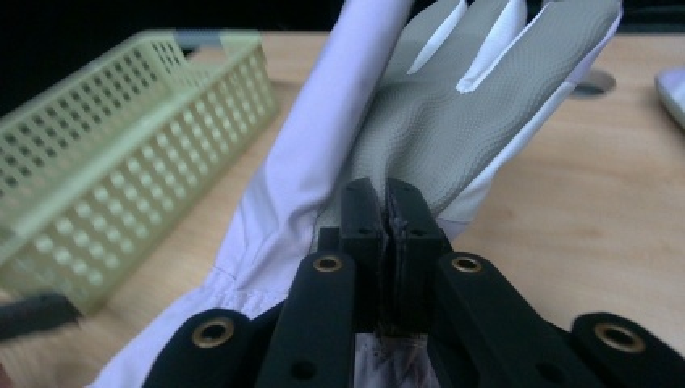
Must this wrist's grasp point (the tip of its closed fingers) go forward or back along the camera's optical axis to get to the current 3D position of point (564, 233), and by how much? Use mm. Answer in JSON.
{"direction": "forward", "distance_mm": 111}

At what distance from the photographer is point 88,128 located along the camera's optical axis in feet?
1.336

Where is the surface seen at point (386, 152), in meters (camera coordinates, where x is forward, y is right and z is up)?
(0.114, 0.015, 0.013)

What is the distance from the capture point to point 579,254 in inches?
8.33

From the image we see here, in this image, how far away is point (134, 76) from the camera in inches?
17.22

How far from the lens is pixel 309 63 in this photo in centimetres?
45.8

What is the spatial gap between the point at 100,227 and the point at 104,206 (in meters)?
0.016

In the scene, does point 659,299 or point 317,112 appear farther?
point 659,299

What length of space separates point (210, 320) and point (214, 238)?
0.251 metres

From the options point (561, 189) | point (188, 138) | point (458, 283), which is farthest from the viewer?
point (188, 138)

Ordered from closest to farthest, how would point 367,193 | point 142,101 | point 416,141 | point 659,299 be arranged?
point 367,193, point 416,141, point 659,299, point 142,101

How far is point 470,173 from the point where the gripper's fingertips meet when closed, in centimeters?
3.6

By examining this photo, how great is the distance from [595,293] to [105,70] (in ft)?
1.676

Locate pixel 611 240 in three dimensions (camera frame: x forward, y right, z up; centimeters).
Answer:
(21.3, 16.5, -2.8)

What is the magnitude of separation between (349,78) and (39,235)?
0.756ft

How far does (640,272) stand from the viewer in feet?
0.647

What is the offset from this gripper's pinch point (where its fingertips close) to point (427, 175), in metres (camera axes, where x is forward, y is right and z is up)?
(0.005, 0.020, 0.013)

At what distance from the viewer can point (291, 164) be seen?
4.49 inches

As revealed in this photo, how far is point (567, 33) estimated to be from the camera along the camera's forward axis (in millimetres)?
117

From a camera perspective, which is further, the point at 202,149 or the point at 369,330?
the point at 202,149

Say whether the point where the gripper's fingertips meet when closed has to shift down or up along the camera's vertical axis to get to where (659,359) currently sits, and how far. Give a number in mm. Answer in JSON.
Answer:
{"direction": "down", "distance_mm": 16}

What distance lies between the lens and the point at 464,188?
0.113 m

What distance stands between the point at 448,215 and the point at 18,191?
44.9cm

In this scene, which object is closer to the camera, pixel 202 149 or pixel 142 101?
pixel 202 149

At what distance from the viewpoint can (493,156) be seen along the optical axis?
11.6cm

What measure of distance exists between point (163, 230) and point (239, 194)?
7.0 cm

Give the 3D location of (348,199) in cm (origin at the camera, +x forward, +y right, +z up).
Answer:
(9.6, 0.2, -0.2)
